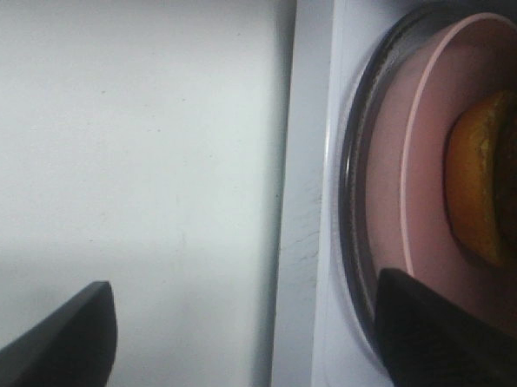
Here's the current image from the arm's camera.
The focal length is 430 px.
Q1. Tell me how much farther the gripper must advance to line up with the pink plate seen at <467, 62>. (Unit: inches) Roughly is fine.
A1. 7 in.

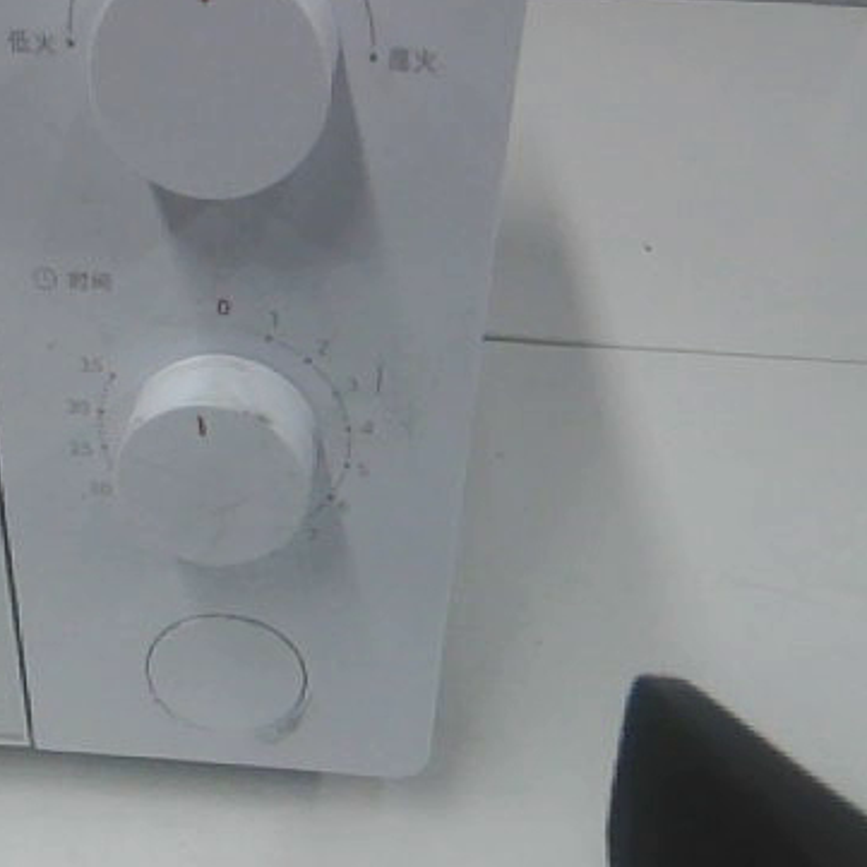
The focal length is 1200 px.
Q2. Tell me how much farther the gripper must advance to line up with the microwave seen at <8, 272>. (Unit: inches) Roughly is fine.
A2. 4 in.

